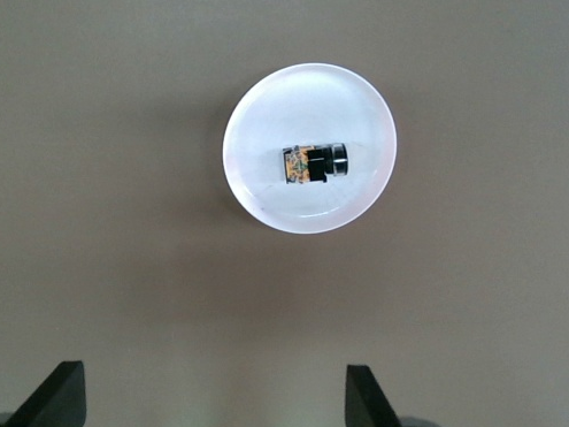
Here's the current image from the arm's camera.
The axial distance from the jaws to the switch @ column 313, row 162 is 31cm.
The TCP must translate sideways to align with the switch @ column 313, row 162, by 8cm right.
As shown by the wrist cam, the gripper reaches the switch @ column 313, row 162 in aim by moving up.
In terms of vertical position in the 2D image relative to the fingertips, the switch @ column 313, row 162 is further up.
